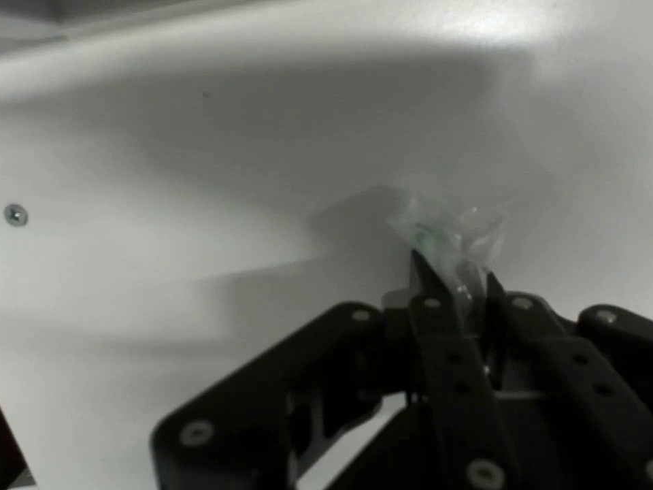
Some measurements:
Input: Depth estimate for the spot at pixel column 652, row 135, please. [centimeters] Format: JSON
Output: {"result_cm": 15.2}
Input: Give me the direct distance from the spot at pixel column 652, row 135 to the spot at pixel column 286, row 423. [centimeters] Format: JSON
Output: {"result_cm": 14.3}
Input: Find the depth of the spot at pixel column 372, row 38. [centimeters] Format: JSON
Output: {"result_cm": 15.2}
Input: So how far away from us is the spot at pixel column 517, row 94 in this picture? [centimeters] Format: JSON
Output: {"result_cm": 15.2}
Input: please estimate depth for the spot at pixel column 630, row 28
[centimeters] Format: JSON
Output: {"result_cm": 14.4}
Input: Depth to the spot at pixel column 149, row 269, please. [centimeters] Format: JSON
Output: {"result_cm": 18.1}
